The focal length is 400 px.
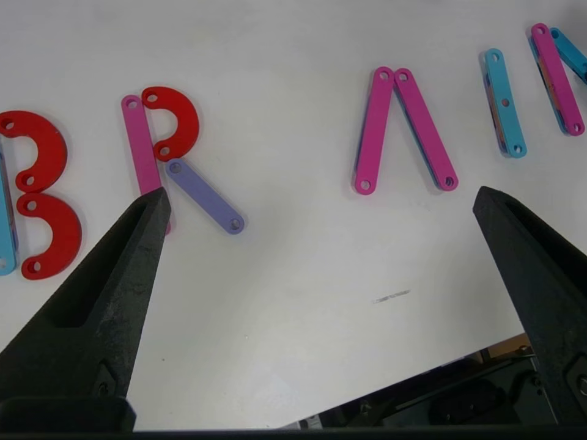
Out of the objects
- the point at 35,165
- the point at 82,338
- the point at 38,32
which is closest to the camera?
the point at 82,338

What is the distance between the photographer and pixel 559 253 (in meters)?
0.09

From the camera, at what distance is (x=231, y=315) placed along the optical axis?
340 millimetres

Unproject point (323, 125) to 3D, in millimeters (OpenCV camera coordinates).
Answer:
(29, -91, 380)

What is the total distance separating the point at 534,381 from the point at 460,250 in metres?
0.22

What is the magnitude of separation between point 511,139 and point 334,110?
0.602 ft

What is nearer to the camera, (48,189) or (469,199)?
(48,189)

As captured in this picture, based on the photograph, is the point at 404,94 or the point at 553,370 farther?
the point at 404,94

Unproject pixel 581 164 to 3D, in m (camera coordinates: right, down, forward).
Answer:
(0.312, -0.060, 0.420)

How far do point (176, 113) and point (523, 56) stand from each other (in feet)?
1.24

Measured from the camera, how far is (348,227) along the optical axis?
368 mm

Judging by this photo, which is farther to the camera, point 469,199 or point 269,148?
point 469,199

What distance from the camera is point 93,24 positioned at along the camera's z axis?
0.36 m

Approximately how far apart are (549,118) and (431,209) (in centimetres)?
17.9

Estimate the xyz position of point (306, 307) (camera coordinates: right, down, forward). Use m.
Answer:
(0.011, 0.077, 0.351)

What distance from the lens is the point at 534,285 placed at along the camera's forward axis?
0.10m

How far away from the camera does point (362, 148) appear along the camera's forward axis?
0.37 meters

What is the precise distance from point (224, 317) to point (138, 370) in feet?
0.26

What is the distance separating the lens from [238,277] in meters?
0.35

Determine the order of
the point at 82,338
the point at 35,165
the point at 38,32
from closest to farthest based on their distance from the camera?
the point at 82,338
the point at 35,165
the point at 38,32

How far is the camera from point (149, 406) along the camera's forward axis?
0.32 m

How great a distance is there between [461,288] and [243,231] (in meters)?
0.21

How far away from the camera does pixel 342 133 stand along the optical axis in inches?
15.04
